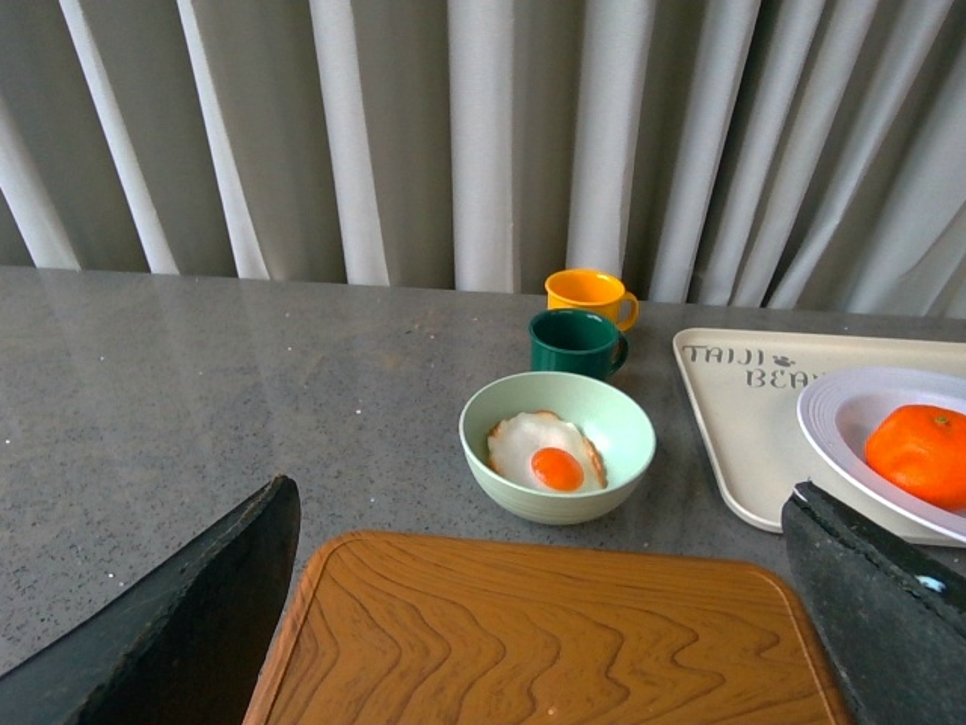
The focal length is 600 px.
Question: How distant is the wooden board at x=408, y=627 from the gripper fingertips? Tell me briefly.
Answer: Around 25.0 cm to the wooden board at x=408, y=627.

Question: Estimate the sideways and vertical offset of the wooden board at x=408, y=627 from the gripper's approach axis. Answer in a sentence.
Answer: Move 4.7 cm to the left and 20.8 cm down.

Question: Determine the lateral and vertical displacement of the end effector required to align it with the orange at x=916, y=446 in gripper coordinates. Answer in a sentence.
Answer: The alignment correction needed for the orange at x=916, y=446 in the gripper's own frame is 28.6 cm to the right and 17.6 cm down.

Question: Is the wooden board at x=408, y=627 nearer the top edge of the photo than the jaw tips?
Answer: No.

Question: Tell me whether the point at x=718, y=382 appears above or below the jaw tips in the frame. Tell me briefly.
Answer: In the frame, the point at x=718, y=382 is above the jaw tips.

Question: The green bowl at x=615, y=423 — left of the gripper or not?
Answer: no

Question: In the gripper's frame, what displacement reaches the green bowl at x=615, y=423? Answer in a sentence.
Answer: Measured from the fingertips in the tool frame, the green bowl at x=615, y=423 lies 8.8 cm to the right, 18.2 cm down and 28.2 cm forward.

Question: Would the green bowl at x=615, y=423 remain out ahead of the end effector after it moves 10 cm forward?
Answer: yes

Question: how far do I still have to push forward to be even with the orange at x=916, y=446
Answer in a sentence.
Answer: I'd say 24.6 cm.

